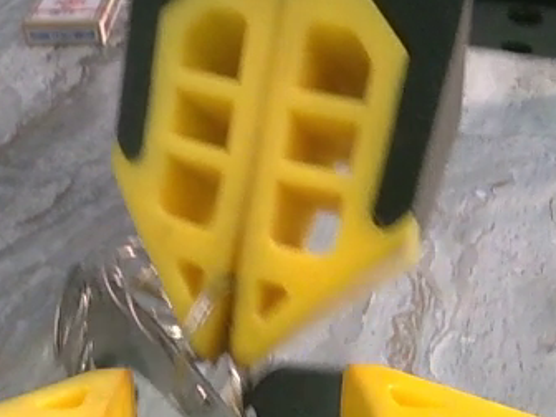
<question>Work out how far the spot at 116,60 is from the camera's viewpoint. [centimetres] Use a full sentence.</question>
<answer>The spot at 116,60 sits 43.7 centimetres from the camera.</answer>
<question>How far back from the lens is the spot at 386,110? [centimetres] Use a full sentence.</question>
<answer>The z-distance from the camera to the spot at 386,110 is 9.2 centimetres.</answer>
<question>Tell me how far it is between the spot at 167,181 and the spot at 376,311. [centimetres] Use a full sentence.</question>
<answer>The vector from the spot at 167,181 to the spot at 376,311 has a length of 20.3 centimetres.</answer>
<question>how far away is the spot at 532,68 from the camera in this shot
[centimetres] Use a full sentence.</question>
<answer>From the lens, the spot at 532,68 is about 42.7 centimetres away.</answer>
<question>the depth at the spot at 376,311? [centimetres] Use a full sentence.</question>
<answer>The distance from the camera to the spot at 376,311 is 29.3 centimetres.</answer>
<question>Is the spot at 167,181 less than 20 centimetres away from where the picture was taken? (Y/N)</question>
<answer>Y.</answer>
